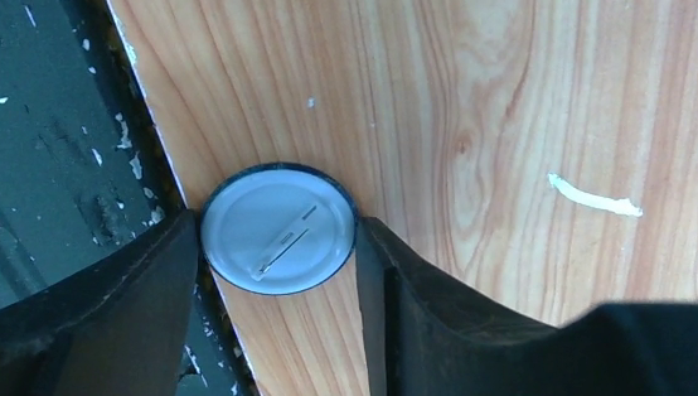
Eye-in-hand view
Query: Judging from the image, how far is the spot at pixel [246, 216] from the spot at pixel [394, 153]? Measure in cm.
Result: approx. 4.2 centimetres
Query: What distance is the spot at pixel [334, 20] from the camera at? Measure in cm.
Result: approx. 11.9 centimetres
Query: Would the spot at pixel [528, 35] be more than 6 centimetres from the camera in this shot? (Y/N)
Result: Y
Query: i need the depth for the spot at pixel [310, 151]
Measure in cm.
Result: approx. 13.7 centimetres
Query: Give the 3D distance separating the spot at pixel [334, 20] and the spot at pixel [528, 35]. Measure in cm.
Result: approx. 4.6 centimetres
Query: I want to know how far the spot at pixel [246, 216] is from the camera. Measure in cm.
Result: approx. 14.1 centimetres
